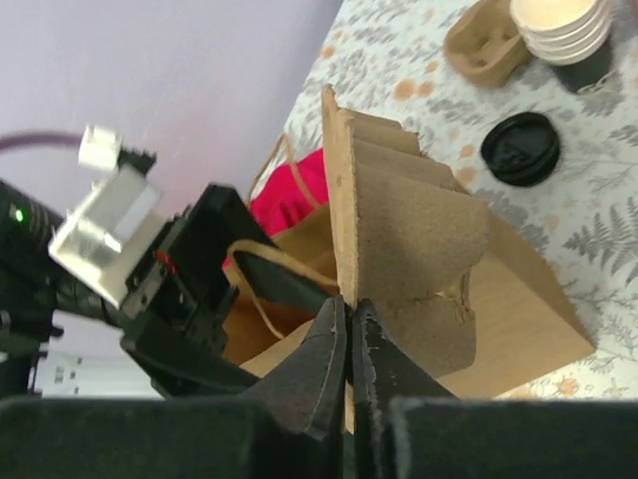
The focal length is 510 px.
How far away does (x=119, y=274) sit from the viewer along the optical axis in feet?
0.909

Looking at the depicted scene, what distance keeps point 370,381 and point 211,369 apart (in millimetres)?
228

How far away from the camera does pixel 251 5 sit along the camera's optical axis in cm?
91.7

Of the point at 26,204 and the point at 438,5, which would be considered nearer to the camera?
the point at 26,204

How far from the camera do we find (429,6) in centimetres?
83.7

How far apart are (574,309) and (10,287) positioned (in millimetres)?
516

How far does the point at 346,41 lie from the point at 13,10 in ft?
1.708

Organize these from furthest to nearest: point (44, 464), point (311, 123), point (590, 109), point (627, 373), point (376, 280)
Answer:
point (311, 123), point (590, 109), point (627, 373), point (376, 280), point (44, 464)

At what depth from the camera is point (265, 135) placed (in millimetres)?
1018

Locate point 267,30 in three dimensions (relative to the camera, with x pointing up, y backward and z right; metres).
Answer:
(0.388, -0.953, -0.095)

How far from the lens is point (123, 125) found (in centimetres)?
83.4

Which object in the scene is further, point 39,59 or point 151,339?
point 39,59

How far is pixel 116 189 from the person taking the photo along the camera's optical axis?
25.4cm

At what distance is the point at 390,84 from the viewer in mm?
838

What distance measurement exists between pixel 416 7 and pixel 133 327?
77.5 centimetres

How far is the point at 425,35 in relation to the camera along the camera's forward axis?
0.822 metres

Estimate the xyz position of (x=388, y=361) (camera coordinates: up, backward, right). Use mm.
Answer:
(-22, -92, 13)

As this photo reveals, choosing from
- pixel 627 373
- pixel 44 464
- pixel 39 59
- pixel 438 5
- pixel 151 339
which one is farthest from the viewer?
pixel 438 5

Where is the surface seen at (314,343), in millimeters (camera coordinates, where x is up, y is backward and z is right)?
(-21, -103, -1)

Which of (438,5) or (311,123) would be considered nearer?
(438,5)

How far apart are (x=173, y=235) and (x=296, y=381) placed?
23.8 cm

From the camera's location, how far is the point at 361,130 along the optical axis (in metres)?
0.181

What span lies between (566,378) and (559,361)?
25mm
